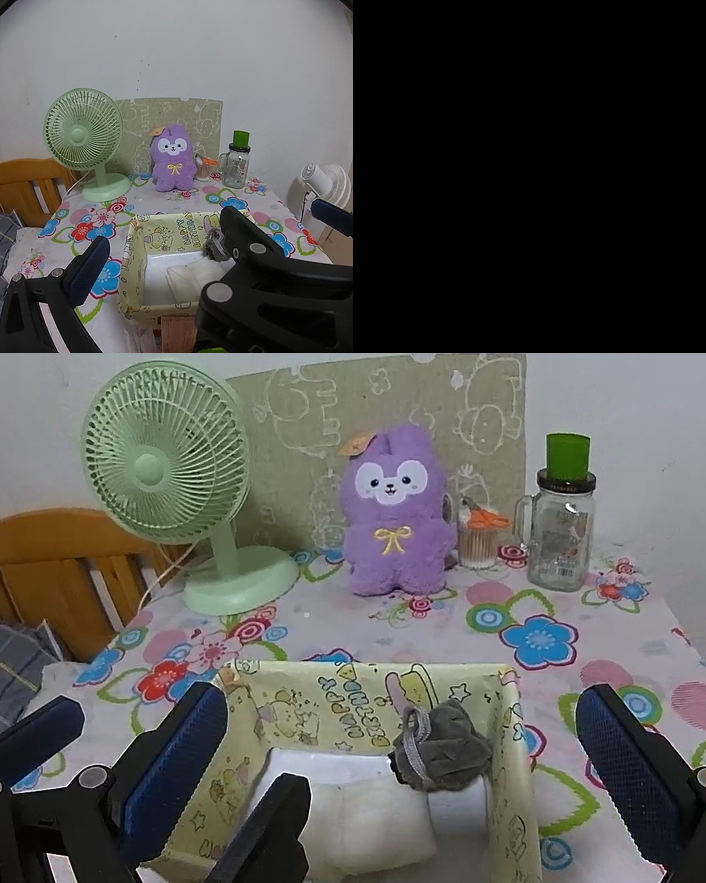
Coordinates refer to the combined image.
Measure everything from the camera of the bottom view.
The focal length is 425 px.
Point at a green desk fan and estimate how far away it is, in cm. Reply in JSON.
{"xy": [168, 470], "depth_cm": 38.6}
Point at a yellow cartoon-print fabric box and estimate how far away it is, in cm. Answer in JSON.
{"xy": [521, 790], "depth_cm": 17.6}
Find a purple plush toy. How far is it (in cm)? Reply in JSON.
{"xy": [394, 512], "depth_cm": 50.7}
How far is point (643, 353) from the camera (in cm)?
48.2
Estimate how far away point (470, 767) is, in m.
0.238
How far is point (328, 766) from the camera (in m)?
0.292
